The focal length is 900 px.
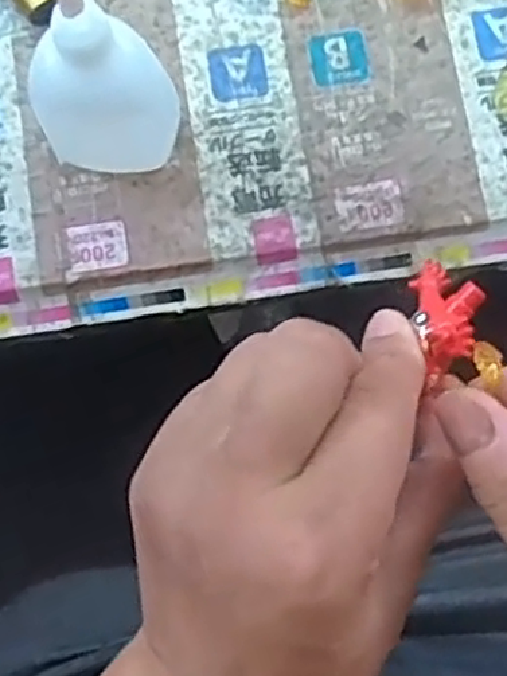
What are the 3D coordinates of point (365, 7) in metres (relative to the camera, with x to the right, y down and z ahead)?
(0.040, -0.120, 0.321)

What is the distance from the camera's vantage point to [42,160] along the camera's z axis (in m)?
0.310

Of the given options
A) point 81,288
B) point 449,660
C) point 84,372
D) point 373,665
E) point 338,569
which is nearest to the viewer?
point 338,569

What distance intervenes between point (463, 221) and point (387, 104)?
49mm

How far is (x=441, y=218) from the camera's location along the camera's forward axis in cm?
31.0

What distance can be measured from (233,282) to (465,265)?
0.082m

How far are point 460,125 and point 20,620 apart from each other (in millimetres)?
293

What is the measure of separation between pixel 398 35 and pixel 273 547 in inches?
7.86

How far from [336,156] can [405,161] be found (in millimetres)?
24

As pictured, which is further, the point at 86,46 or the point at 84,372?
the point at 84,372

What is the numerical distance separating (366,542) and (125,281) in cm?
13.7

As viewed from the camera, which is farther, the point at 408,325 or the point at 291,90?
the point at 291,90

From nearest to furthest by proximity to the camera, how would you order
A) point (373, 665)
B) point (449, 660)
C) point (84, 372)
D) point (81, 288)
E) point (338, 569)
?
point (338, 569) < point (373, 665) < point (81, 288) < point (449, 660) < point (84, 372)

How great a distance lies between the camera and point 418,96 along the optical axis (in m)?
0.316

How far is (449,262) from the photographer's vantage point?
0.316 meters

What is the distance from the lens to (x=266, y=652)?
0.215m

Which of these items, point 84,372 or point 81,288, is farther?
point 84,372

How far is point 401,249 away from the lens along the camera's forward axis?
1.026 feet

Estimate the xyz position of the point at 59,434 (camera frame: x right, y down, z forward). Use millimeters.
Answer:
(-97, 48, 455)

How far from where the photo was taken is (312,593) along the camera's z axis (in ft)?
0.670

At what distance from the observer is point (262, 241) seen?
1.009ft

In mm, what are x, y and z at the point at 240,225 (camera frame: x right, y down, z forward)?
(-5, -39, 308)

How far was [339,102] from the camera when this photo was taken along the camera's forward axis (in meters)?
0.315
